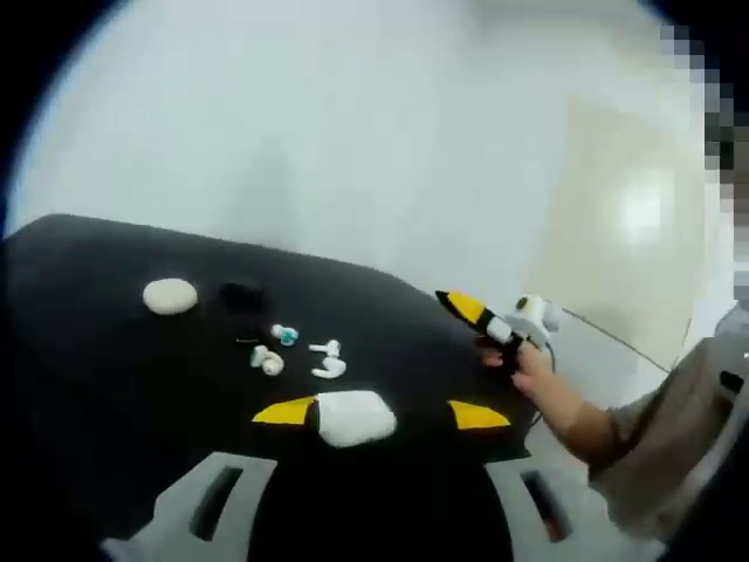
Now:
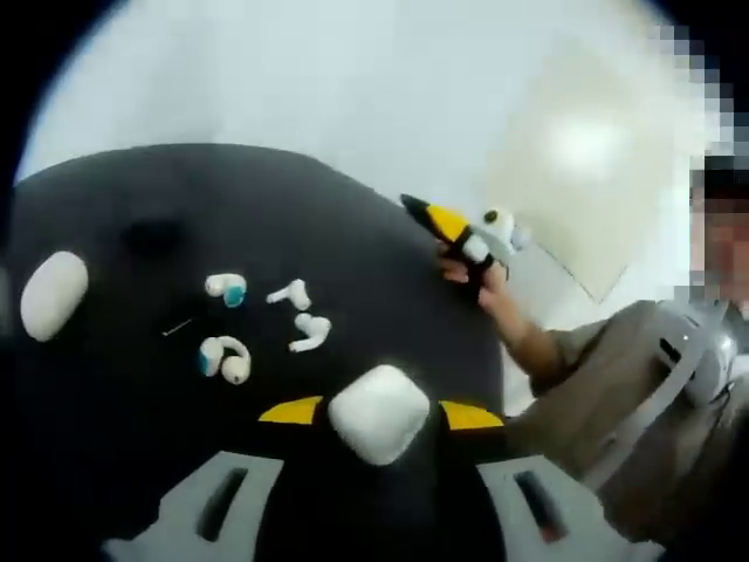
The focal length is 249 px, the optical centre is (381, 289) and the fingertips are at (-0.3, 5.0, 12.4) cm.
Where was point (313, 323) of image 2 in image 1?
[333, 363]
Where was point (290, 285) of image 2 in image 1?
[329, 343]
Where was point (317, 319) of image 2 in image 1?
[338, 361]
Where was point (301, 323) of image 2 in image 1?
[326, 362]
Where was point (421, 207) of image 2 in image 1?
[445, 296]
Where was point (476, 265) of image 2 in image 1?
[505, 346]
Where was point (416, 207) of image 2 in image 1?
[442, 297]
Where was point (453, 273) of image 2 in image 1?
[488, 358]
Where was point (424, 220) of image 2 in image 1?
[450, 308]
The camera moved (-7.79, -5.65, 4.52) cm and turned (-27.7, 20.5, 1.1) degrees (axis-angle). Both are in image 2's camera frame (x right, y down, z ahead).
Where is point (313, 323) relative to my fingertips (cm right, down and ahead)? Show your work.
Same point in image 1: (333, 363)
Lens distortion: small
Without the rotation = (333, 363) rotated by (27.7, -20.5, -1.1) degrees = (231, 242)
Disparity in x = 231 - 313 = -82 px
Pixels from centre = 231 - 381 = -150 px
Depth = (focal length * move right - pixels from centre * move ahead) / disparity = (249 * (-7.79) - (-150) * 4.52) / (-82) = (-1939.71 - (-678)) / (-82) = -1261.71 / (-82) = 15.4 cm
Right of the camera ~ -4.4 cm
Down from the camera ~ 2.2 cm
From the fingertips = (right, down, depth) - fingertips = (-4.4, 2.2, 15.4) - (-0.3, 5.0, 12.4) = (-4.1, -2.8, 3.0) cm
Between the fingers? no
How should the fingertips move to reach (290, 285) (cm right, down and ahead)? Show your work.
Same point in image 1: (329, 343)
Lens distortion: small
Without the rotation = (329, 343) rotated by (27.7, -20.5, -1.1) degrees = (220, 220)
Disparity in x = 220 - 290 = -70 px
Pixels from centre = 220 - 381 = -161 px
Depth = (focal length * move right - pixels from centre * move ahead) / disparity = (249 * (-7.79) - (-161) * 4.52) / (-70) = (-1939.71 - (-727.72)) / (-70) = -1211.99 / (-70) = 17.3 cm
Right of the camera ~ -6.6 cm
Down from the camera ~ -0.3 cm
From the fingertips = (right, down, depth) - fingertips = (-6.6, -0.3, 17.3) - (-0.3, 5.0, 12.4) = (-6.3, -5.3, 4.9) cm
Between the fingers? no
